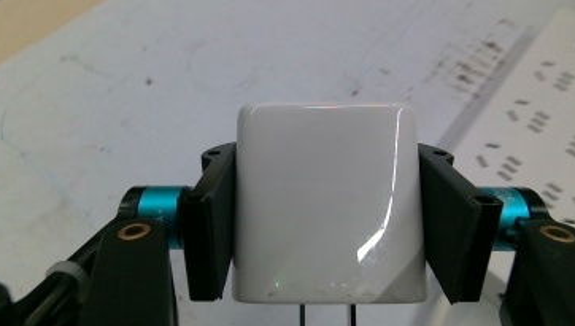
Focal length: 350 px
(1) What's the depth of the scuffed white mat at x=115, y=94 in this frame?
[A] 44.6 centimeters
[B] 80.9 centimeters
[C] 24.6 centimeters
Solution: [C] 24.6 centimeters
(2) What's the depth of the white power strip at x=559, y=110 in this frame?
[A] 21.4 centimeters
[B] 8.5 centimeters
[C] 5.4 centimeters
[D] 13.5 centimeters
Solution: [A] 21.4 centimeters
(3) What's the depth of point x=208, y=124 in this frame?
[A] 23.6 centimeters
[B] 12.5 centimeters
[C] 44.8 centimeters
Solution: [A] 23.6 centimeters
(4) What's the depth of point x=250, y=93 in this frame?
[A] 24.8 centimeters
[B] 64.2 centimeters
[C] 40.0 centimeters
[D] 103.3 centimeters
Solution: [A] 24.8 centimeters
